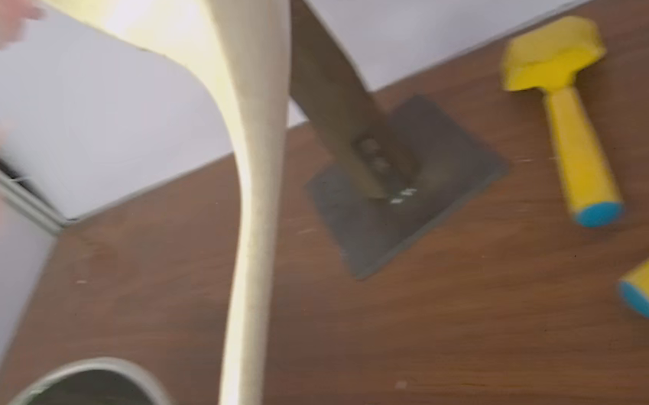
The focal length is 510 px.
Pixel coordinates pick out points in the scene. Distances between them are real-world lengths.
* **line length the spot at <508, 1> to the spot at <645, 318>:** 29.5 centimetres.
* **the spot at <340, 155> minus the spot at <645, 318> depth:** 11.6 centimetres.
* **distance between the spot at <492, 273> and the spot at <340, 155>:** 14.2 centimetres.
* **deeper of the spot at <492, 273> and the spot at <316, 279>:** The spot at <316, 279>.
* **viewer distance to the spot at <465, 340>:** 37.0 centimetres.
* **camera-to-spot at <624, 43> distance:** 44.8 centimetres.
